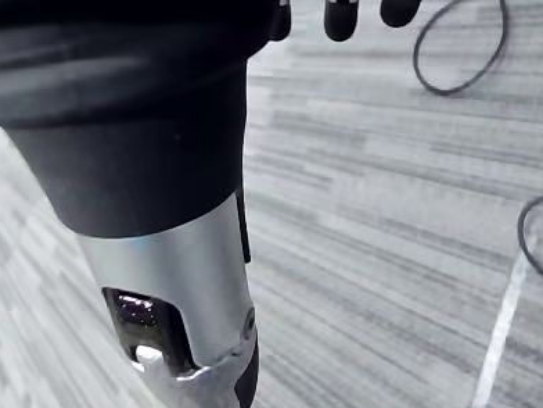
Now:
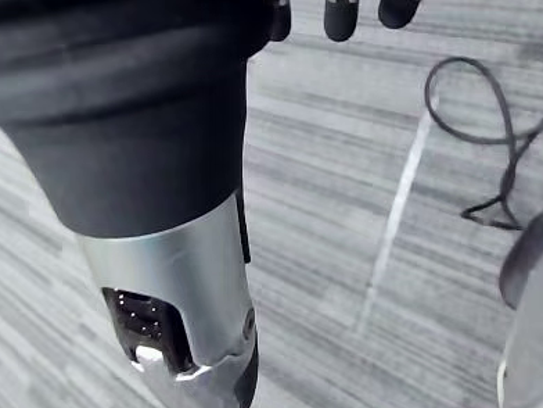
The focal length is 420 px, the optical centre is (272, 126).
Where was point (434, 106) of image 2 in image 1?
[530, 247]
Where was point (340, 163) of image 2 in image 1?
[420, 301]
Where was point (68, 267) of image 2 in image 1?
[136, 375]
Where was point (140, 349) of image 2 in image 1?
on the gripper
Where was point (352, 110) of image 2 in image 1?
[435, 242]
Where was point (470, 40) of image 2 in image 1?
out of view
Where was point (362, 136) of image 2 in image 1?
[446, 274]
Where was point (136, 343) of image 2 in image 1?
on the gripper
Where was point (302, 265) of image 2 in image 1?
out of view
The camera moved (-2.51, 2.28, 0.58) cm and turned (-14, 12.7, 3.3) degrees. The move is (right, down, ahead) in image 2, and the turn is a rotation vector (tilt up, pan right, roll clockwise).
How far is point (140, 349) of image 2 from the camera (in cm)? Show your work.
Match in image 1: it moves with the camera, so can't triangulate
Estimated depth ≈ 7.6 cm
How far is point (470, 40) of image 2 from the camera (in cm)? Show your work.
Match in image 1: out of view, so can't triangulate
Estimated depth ≈ 51.8 cm
